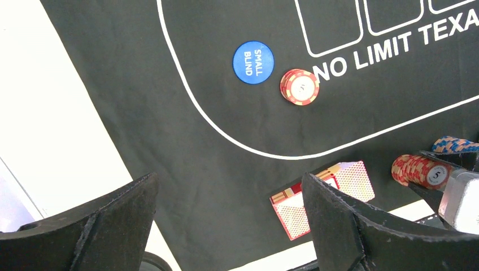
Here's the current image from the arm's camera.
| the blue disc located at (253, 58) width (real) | 48 mm |
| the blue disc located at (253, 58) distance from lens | 284 mm |
